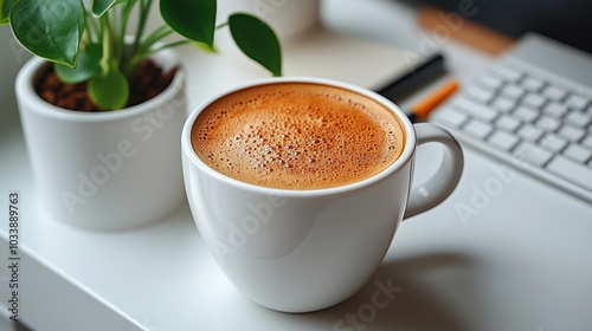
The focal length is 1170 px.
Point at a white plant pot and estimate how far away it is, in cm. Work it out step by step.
Pixel: (105, 154)
Edges: (25, 140), (179, 166)
Apparent span = √((179 − 25)² + (166 − 140)²) = 156 px
Physical span ≈ 7.1 cm
Distance from the camera = focal length × physical span / apparent span = 1170 × 7.1 / 156 = 53.2 cm
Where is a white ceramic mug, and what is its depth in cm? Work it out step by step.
Pixel: (311, 221)
Edges: (207, 245), (458, 179)
Apparent span = √((458 − 207)² + (245 − 179)²) = 260 px
Physical span ≈ 10.3 cm
Distance from the camera = focal length × physical span / apparent span = 1170 × 10.3 / 260 = 46.4 cm
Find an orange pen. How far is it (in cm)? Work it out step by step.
Pixel: (432, 101)
Edges: (410, 118), (457, 82)
Apparent span = √((457 − 410)² + (118 − 82)²) = 59 px
Physical span ≈ 3.2 cm
Distance from the camera = focal length × physical span / apparent span = 1170 × 3.2 / 59 = 63.5 cm
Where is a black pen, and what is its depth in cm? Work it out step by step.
Pixel: (414, 78)
Edges: (384, 96), (443, 59)
Apparent span = √((443 − 384)² + (96 − 59)²) = 70 px
Physical span ≈ 3.8 cm
Distance from the camera = focal length × physical span / apparent span = 1170 × 3.8 / 70 = 63.5 cm
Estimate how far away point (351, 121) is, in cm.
48.9
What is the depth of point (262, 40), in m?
0.509
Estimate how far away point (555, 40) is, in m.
0.675
